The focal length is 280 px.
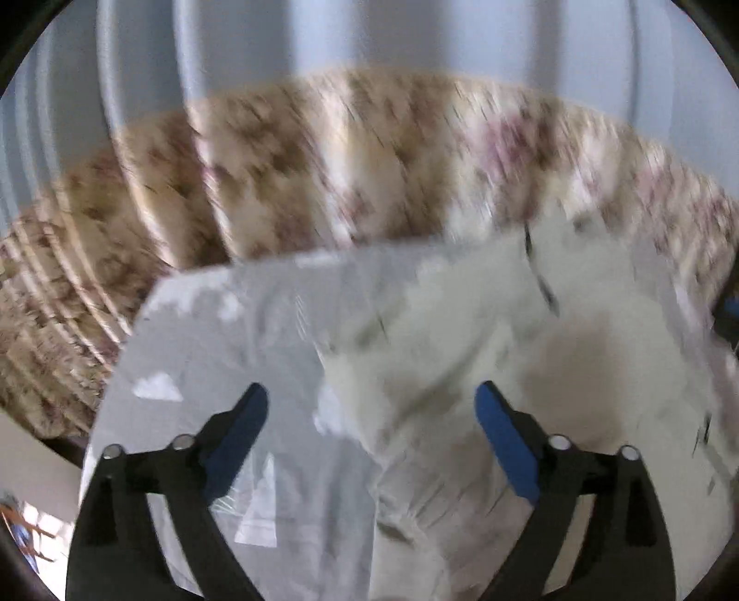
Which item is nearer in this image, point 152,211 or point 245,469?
point 245,469

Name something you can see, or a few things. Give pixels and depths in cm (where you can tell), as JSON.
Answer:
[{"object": "grey sheet", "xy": [222, 352], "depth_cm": 28.5}, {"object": "blurred white garment", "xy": [485, 333]}]

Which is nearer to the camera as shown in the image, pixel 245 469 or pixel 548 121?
pixel 245 469

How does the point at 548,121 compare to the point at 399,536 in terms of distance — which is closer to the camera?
the point at 399,536

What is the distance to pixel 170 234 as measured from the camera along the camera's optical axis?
1.203 ft

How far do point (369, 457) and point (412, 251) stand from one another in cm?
28.7

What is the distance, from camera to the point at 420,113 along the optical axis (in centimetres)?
37.3

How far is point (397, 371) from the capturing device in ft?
0.723

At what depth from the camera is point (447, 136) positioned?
400 millimetres

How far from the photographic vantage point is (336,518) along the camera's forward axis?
16.8cm

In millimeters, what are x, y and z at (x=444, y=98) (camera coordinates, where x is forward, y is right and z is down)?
(353, 117, -325)

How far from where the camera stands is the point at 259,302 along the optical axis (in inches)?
13.40

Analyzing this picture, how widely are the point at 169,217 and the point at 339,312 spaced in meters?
0.324

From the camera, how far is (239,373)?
26.5cm

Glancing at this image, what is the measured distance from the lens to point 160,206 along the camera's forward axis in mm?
333

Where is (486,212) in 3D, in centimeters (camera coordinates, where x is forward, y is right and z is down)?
(45.2, 20.3, -16.0)

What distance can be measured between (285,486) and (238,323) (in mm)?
200

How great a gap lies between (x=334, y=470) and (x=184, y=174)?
1.566ft
